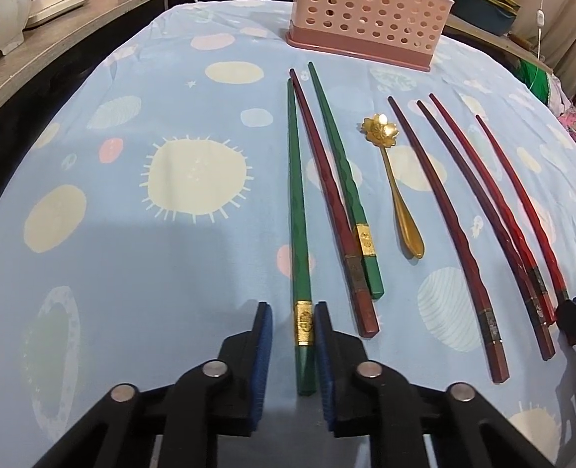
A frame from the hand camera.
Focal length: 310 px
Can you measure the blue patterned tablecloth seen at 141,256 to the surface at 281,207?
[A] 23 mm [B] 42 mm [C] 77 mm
[C]
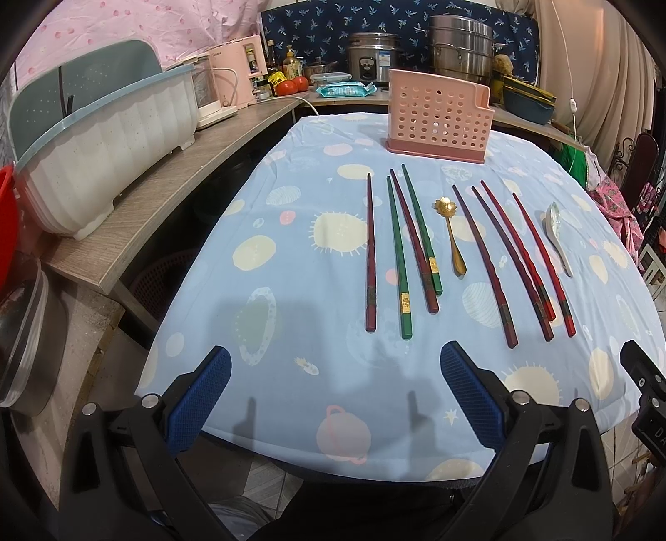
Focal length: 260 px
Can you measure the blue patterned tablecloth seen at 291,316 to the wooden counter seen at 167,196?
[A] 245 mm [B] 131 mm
[A]
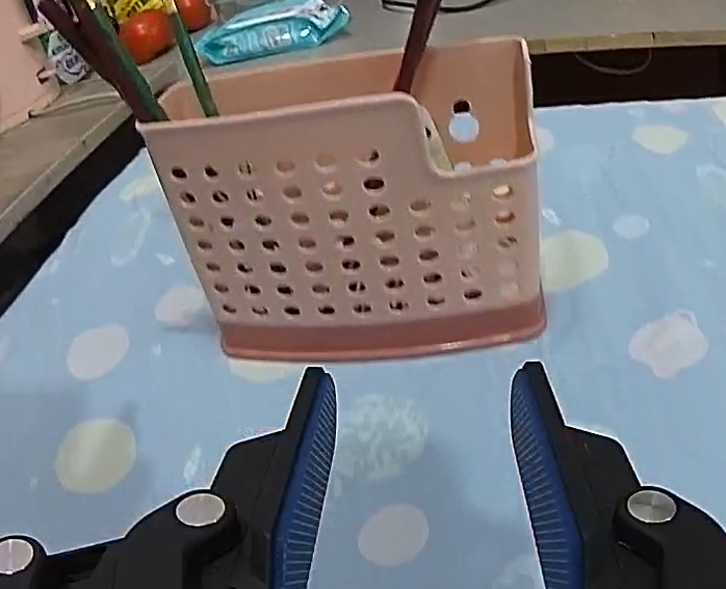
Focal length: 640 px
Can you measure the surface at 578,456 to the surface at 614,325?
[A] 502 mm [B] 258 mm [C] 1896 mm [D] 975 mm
[B]
